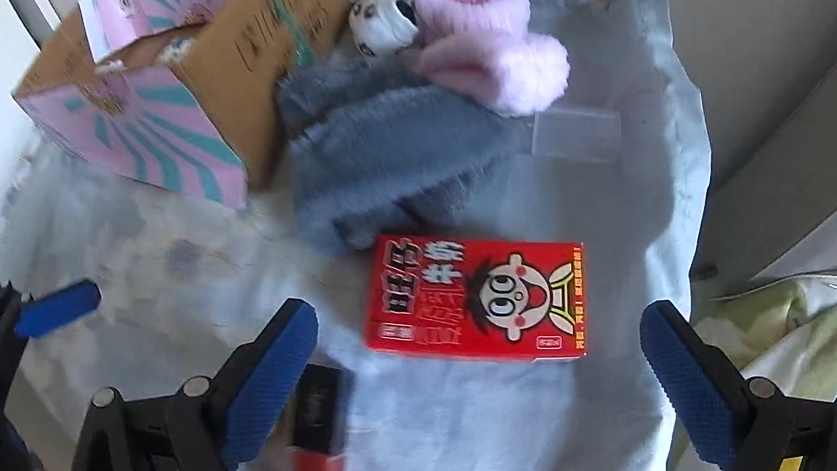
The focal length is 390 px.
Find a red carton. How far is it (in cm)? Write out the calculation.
Location: (438, 296)
Edges: (368, 294), (584, 303)
Span in pixels = √((584 - 368)² + (303 - 294)²) = 216 px
Actual span ≈ 8.5 cm
Distance = focal length · actual span / span in pixels = 390 · 8.5 / 216 = 15.3 cm
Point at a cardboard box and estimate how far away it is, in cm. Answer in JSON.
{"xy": [177, 146], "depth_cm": 15.1}
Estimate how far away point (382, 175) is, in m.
0.156
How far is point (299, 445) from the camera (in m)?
0.118
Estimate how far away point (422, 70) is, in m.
0.182
